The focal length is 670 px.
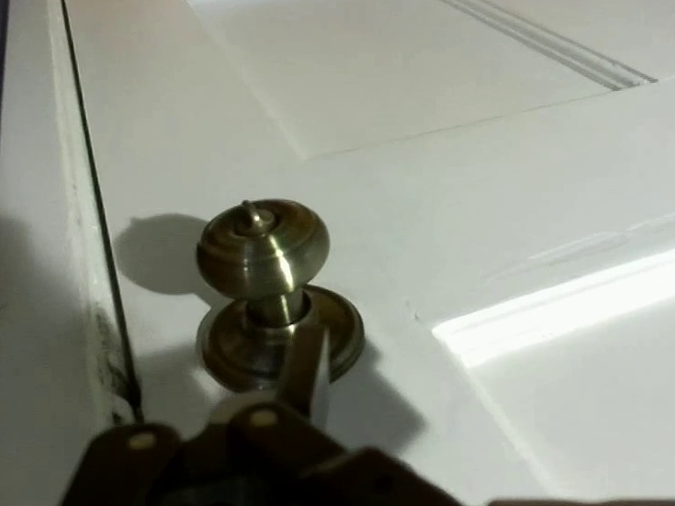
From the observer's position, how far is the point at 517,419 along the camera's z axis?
10.73 inches

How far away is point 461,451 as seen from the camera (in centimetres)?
24.1

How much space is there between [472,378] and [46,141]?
30.4 centimetres

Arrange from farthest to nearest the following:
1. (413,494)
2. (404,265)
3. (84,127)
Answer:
(84,127)
(404,265)
(413,494)

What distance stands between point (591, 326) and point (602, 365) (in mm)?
24

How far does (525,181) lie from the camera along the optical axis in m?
0.386

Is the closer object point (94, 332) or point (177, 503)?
point (177, 503)

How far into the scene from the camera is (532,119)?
45.1cm

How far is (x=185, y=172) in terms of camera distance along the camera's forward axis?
1.415ft

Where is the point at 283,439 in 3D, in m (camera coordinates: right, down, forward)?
(-0.009, 0.030, 0.109)

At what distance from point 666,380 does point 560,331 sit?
50mm

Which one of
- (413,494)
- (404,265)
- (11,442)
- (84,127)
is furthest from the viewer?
(84,127)

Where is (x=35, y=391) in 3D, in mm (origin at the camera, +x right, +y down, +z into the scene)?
(-114, 53, 260)

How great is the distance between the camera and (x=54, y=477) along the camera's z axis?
0.746 ft

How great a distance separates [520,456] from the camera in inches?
9.34

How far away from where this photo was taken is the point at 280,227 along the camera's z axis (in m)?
0.260

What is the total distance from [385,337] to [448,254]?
2.62 inches

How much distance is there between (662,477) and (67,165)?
0.354 metres

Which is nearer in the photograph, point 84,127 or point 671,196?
point 671,196

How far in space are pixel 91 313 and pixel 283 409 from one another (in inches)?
8.09

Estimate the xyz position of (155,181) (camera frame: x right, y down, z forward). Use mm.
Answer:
(-111, -44, 424)

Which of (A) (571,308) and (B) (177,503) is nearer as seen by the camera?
(B) (177,503)

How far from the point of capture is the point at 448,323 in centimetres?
29.6
